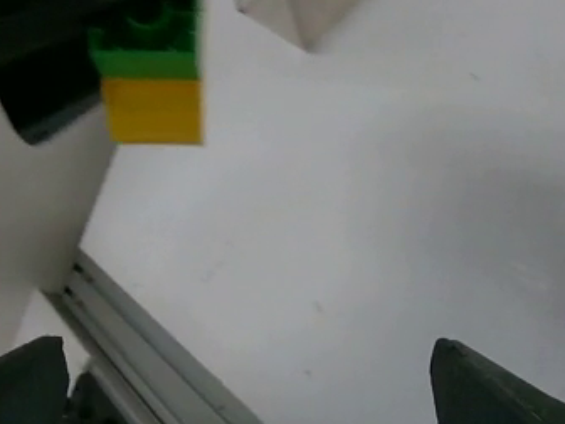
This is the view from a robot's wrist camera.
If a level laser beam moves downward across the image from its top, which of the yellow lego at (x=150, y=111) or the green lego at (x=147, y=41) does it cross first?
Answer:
the green lego
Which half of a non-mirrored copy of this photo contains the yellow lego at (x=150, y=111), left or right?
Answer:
left
